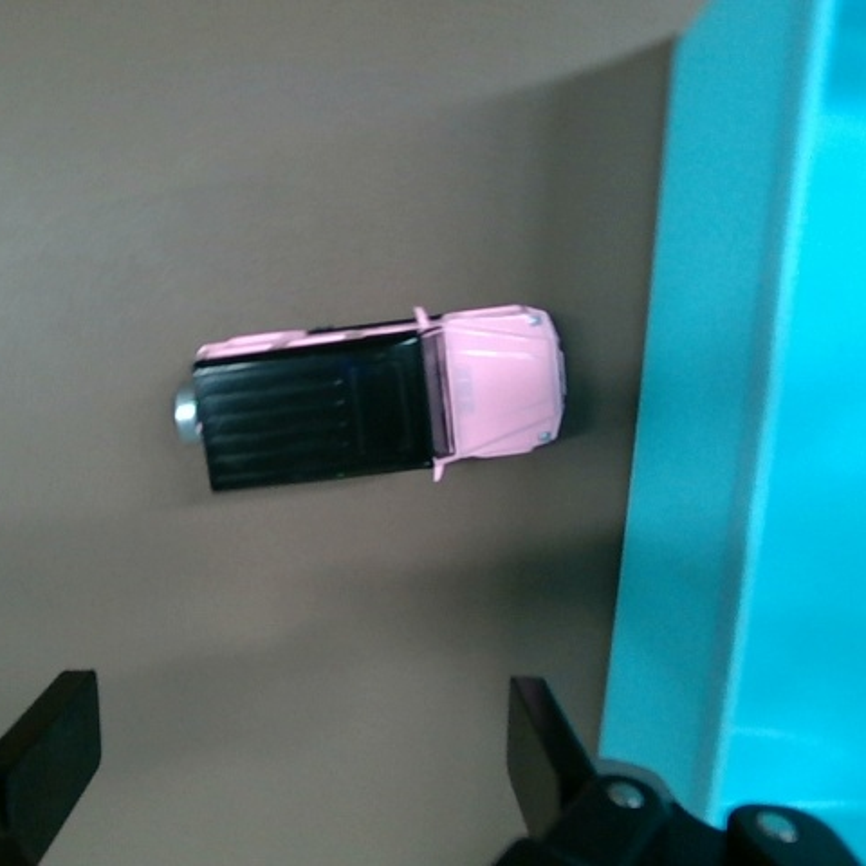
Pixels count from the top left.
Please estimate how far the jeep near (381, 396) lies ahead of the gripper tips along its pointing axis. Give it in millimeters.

65 millimeters.

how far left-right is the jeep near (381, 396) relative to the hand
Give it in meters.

Right by 0.019 meters.

